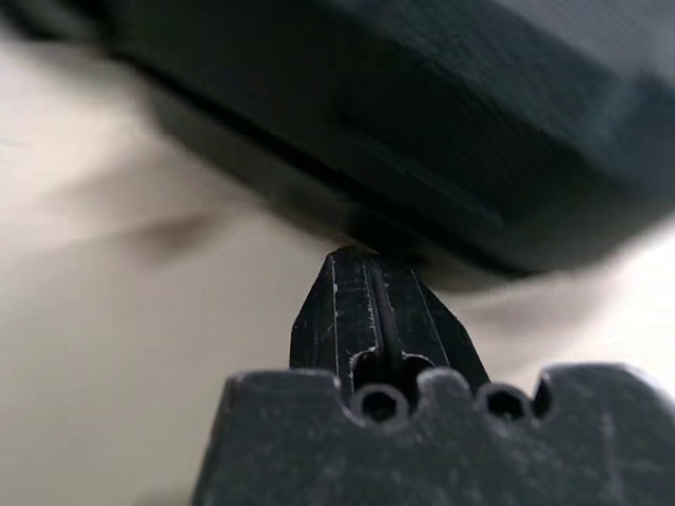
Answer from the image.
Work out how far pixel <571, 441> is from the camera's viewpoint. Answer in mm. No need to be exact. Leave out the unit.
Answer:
48
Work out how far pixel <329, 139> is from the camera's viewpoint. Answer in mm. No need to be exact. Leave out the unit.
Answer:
66
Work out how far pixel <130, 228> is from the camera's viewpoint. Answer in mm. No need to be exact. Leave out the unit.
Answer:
96
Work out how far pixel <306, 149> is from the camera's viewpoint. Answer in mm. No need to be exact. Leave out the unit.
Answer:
69
